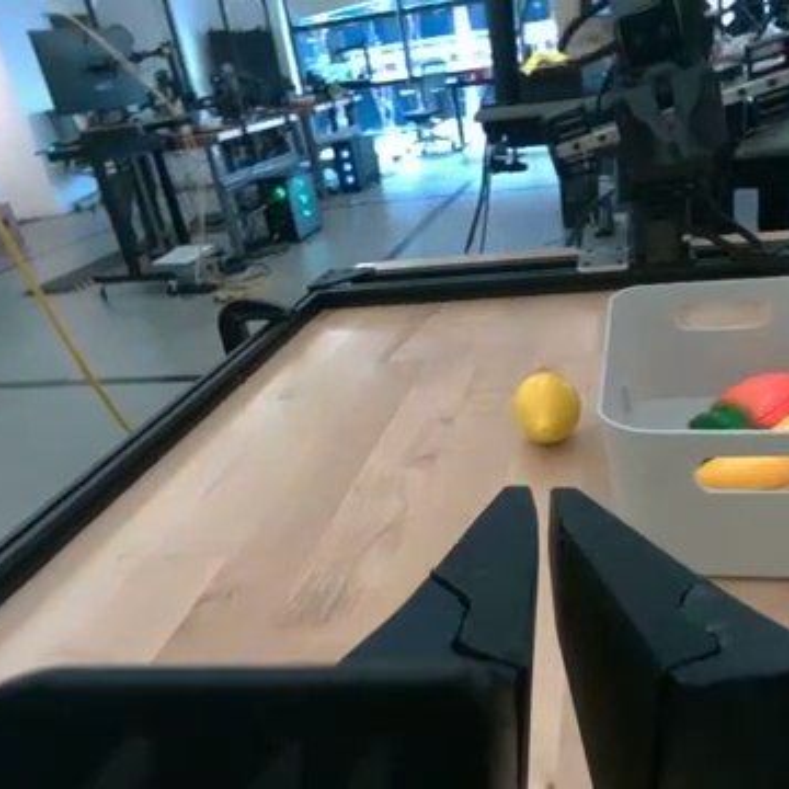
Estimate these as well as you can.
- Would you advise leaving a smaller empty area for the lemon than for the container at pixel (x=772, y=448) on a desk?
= yes
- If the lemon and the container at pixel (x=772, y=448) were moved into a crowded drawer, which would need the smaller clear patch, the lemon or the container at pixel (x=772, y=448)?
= the lemon
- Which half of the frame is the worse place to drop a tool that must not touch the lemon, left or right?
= right
